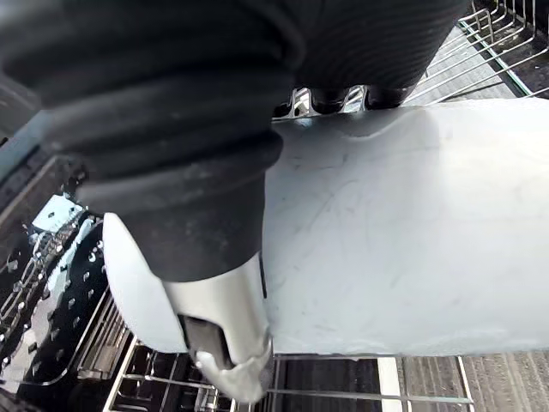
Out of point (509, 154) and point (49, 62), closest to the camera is point (49, 62).
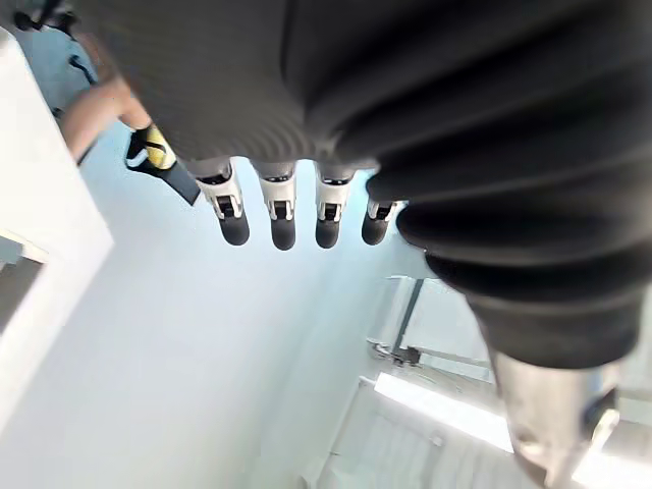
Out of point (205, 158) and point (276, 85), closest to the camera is point (276, 85).
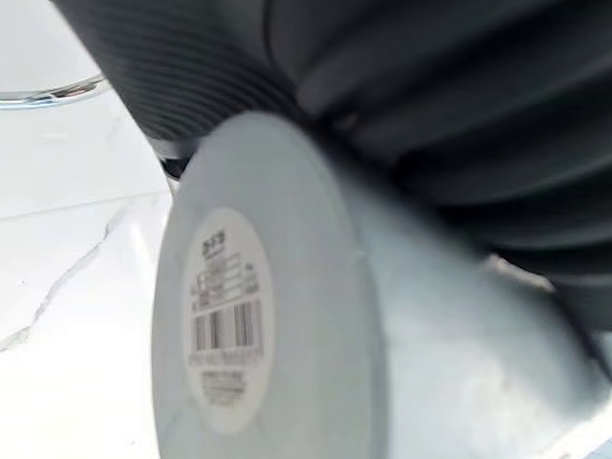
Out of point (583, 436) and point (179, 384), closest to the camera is point (583, 436).
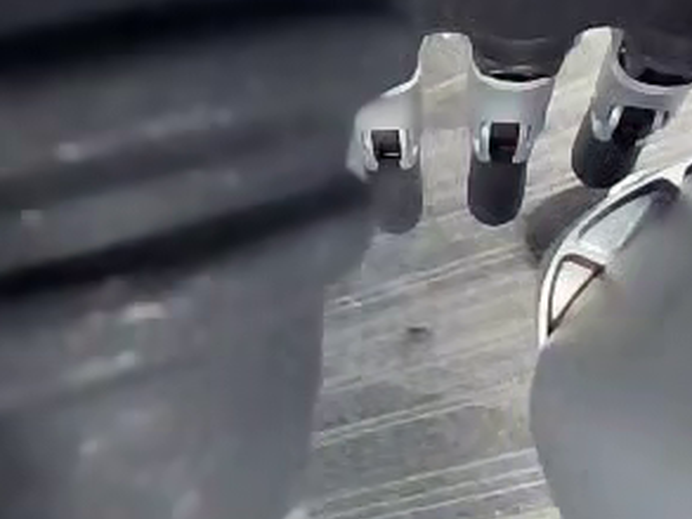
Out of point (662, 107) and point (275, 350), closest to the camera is point (275, 350).
